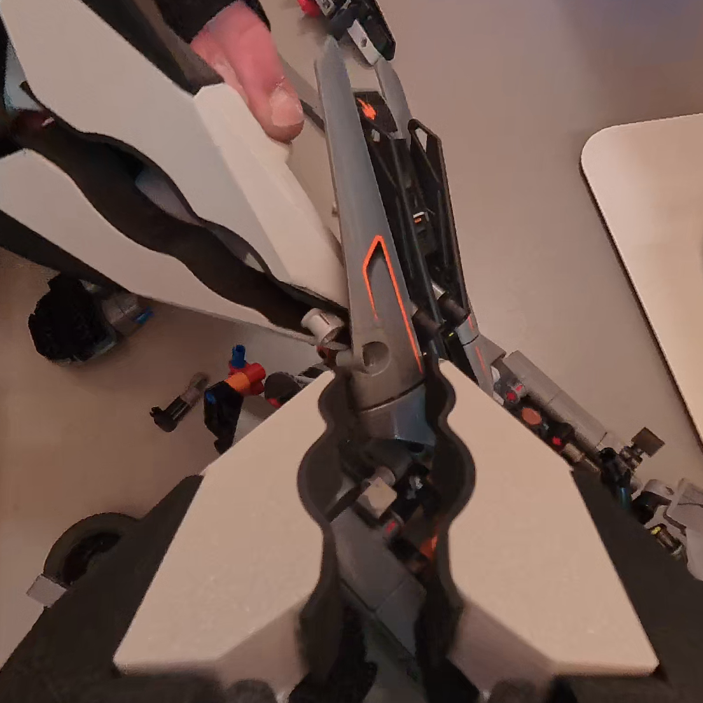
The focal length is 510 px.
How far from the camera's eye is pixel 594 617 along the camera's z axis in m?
0.062

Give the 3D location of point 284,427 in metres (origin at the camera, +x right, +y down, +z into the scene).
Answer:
(-0.013, 0.017, 0.106)

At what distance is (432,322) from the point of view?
148 millimetres

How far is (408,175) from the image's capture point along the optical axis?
6.30 inches

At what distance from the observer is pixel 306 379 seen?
179 mm

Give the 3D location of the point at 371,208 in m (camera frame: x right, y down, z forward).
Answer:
(0.007, -0.036, 0.142)

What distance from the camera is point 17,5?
123 mm

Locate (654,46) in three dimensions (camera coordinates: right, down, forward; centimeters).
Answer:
(20.0, -19.4, 35.0)

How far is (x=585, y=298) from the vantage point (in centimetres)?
26.1

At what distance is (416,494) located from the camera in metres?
0.145

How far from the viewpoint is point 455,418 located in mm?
106

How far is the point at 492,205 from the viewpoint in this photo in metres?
0.294
